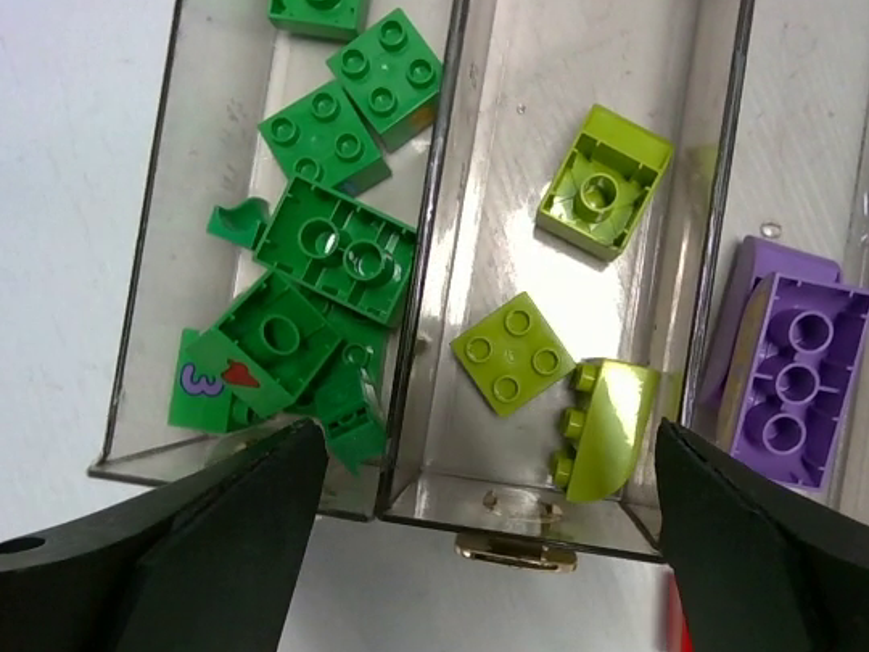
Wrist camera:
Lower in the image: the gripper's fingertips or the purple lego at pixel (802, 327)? The gripper's fingertips are lower in the image.
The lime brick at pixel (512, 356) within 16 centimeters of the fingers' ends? Yes.
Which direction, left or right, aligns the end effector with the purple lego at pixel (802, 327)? For the purple lego at pixel (802, 327), it's right.
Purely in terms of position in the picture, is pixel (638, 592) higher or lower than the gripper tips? In the picture, pixel (638, 592) appears lower than the gripper tips.
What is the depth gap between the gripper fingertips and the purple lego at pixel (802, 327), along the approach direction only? Roughly 5.1 centimeters.
